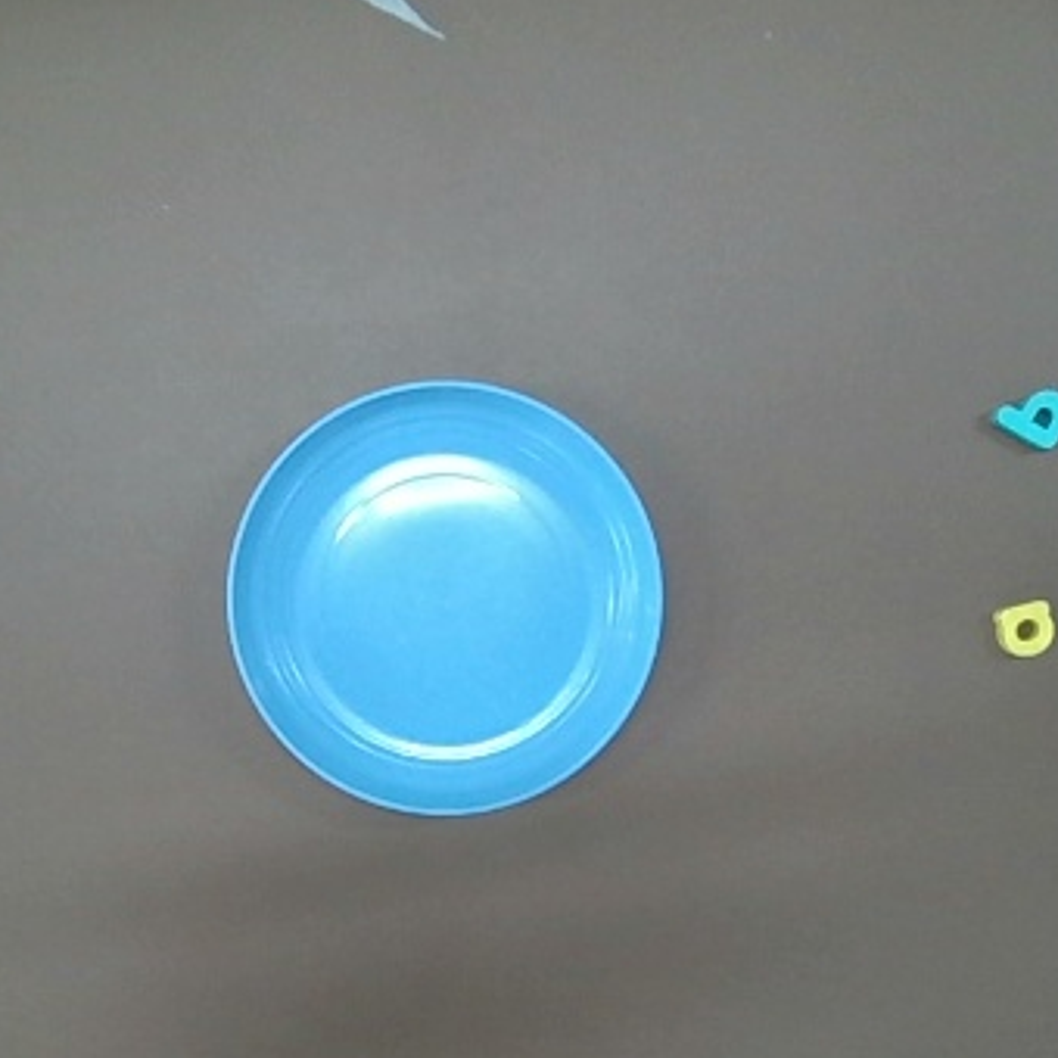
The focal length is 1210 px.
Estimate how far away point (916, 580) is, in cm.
57.2
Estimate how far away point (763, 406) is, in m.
0.563
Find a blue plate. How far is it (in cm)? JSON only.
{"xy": [443, 577], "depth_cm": 56.5}
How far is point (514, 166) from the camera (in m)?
0.549
